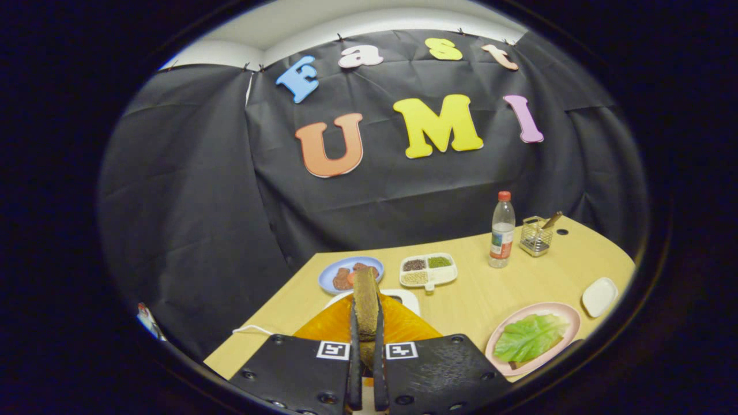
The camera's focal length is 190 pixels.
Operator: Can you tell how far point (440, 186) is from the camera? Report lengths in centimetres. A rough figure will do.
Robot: Depth: 76 centimetres.
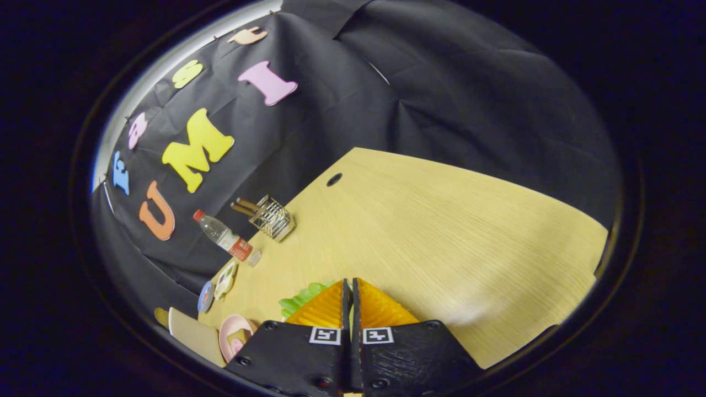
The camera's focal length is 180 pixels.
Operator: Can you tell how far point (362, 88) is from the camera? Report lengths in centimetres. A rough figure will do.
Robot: Depth: 68 centimetres.
